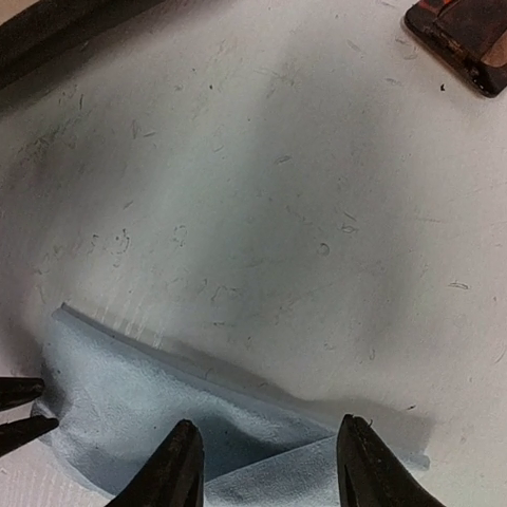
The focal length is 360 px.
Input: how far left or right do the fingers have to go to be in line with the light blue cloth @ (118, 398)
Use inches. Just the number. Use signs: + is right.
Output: -2.1
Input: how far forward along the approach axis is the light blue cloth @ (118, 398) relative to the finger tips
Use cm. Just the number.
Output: 1.7
